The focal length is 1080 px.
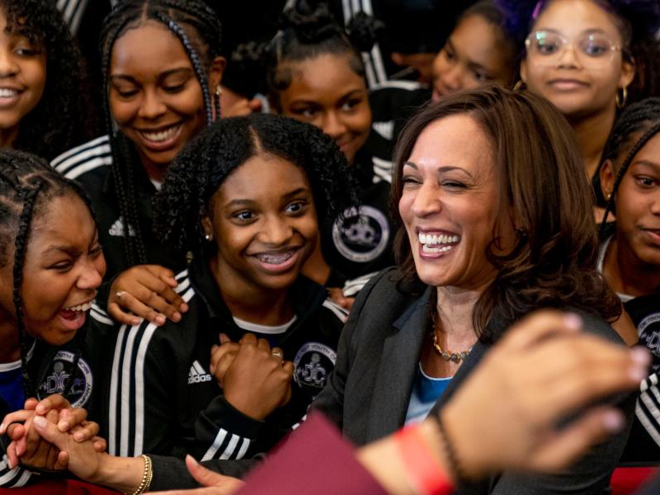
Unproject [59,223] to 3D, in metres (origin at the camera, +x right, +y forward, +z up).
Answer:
(-0.72, 2.84, 0.06)

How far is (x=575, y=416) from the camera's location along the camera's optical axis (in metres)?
1.61

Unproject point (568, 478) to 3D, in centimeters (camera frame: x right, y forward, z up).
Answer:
(47, 211, -45)

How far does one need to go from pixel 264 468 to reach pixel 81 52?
2.95 meters

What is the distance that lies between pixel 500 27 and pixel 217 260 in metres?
1.63

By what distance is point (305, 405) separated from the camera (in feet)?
10.4

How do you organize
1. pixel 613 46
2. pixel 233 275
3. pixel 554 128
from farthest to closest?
1. pixel 613 46
2. pixel 233 275
3. pixel 554 128

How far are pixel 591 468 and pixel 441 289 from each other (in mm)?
610

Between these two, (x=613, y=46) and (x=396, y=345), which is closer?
(x=396, y=345)

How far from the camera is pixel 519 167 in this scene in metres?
2.38

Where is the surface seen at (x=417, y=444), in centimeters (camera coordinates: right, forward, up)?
(11, 132, -24)

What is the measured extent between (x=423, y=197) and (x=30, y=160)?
120 cm

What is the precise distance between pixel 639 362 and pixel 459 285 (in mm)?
1339

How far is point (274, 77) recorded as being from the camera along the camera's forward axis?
13.5ft

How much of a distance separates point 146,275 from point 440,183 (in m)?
1.05

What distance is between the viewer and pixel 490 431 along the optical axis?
121cm

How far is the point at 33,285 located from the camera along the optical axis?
9.25 feet

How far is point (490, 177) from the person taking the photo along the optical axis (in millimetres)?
2404

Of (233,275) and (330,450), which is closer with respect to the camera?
(330,450)

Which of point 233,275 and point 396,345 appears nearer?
point 396,345

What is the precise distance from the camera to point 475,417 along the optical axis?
1.23m

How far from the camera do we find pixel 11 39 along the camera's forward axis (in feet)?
11.6

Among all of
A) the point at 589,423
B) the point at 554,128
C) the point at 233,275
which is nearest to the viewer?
the point at 589,423
